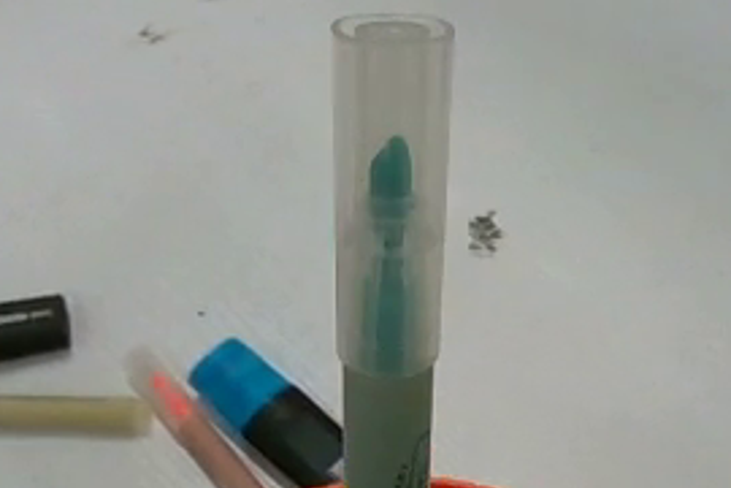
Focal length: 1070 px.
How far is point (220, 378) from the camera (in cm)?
39.0
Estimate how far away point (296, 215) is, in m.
0.448
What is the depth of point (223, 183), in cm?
45.8
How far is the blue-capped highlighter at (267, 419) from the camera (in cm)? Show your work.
Actual size ≈ 2.6 cm
Opposite edges: (248, 441), (298, 387)
Size in pixels = sqrt((298 - 248)^2 + (441 - 387)^2) = 74 px
Distance = focal length * actual size / size in pixels = 1070 * 2.6 / 74 = 37.6 cm
